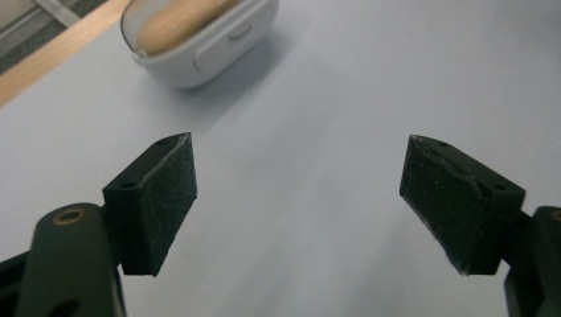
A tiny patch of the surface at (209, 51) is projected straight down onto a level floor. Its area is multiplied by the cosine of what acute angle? 53 deg
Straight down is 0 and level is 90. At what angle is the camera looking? 23 deg
